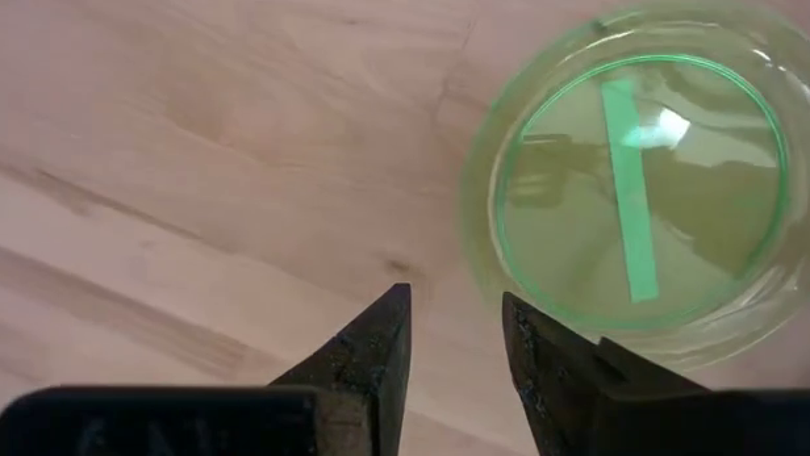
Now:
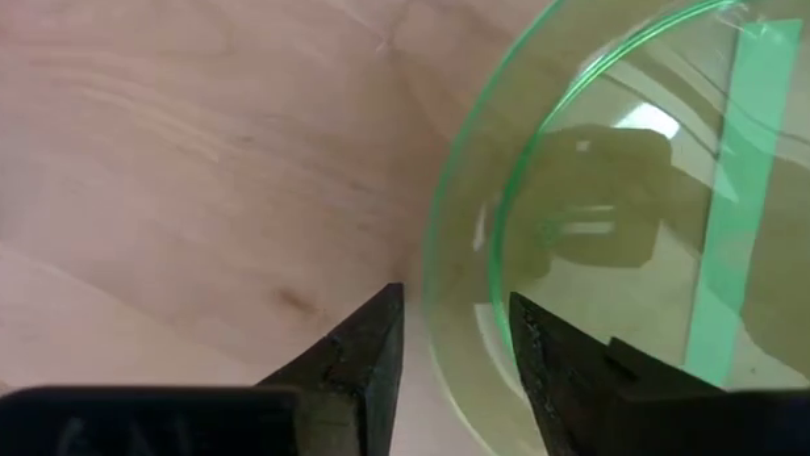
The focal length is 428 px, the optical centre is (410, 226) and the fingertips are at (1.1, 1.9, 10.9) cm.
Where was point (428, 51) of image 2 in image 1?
[452, 121]
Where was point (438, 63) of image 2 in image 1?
[458, 126]
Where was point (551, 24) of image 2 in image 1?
[509, 95]
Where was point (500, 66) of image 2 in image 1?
[486, 120]
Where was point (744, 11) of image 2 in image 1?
[602, 77]
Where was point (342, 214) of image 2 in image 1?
[417, 210]
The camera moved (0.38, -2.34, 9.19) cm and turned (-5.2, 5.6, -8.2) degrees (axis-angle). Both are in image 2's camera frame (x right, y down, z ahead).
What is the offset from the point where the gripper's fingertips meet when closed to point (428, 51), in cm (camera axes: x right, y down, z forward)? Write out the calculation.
Match in image 1: (452, 121)
Lens distortion: small
Corrected for the turn = (452, 121) rotated by (5.2, -5.6, 8.2) degrees = (428, 84)
Disparity in y = 84 − 51 = 33 px
Pixels from centre = 84 − 226 = -142 px
Depth = (focal length × move down − pixels from centre × move ahead) ÷ disparity = (428 × (-2.34) − (-142) × 9.19) ÷ 33 = (-1001.52 − (-1304.98)) ÷ 33 = 303.46 ÷ 33 = 9.2 cm
Right of the camera = (x − centre x) × depth ÷ focal length = (428 − 410) × 9.2 ÷ 428 = 0.4 cm
Down from the camera = (y − centre y) × depth ÷ focal length = (51 − 226) × 9.2 ÷ 428 = -3.8 cm
From the fingertips = (right, down, depth) − fingertips = (0.4, -3.8, 9.2) − (1.1, 1.9, 10.9) = (-0.7, -5.7, -1.7) cm
Between the fingers? no
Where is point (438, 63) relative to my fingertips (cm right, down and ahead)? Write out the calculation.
Match in image 1: (458, 126)
Lens distortion: small
Corrected for the turn = (458, 126) rotated by (5.2, -5.6, 8.2) degrees = (434, 90)
Disparity in y = 90 − 63 = 27 px
Pixels from centre = 90 − 226 = -136 px
Depth = (focal length × move down − pixels from centre × move ahead) ÷ disparity = (428 × (-2.34) − (-136) × 9.19) ÷ 27 = (-1001.52 − (-1249.84)) ÷ 27 = 248.32 ÷ 27 = 9.2 cm
Right of the camera = (x − centre x) × depth ÷ focal length = (438 − 410) × 9.2 ÷ 428 = 0.6 cm
Down from the camera = (y − centre y) × depth ÷ focal length = (63 − 226) × 9.2 ÷ 428 = -3.5 cm
From the fingertips = (right, down, depth) − fingertips = (0.6, -3.5, 9.2) − (1.1, 1.9, 10.9) = (-0.5, -5.4, -1.7) cm
Between the fingers? no
